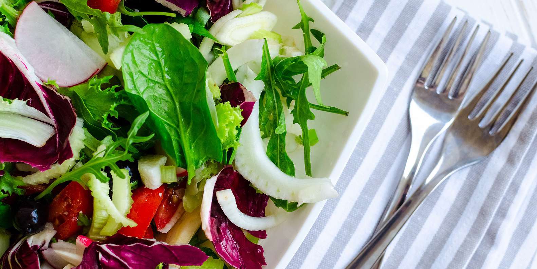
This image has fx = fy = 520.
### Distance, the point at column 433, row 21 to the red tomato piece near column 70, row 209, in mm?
It's about 251 millimeters.

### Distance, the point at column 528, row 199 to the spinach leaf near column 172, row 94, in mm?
It's about 248 millimeters.

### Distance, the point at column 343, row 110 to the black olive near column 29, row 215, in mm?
It's about 160 millimeters.

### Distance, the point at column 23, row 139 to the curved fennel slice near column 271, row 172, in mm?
It's about 112 millimeters.

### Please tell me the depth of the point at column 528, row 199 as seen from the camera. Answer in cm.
I'd say 34.3 centimeters.

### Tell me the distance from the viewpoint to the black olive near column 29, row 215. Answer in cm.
I'd say 23.3 centimeters.

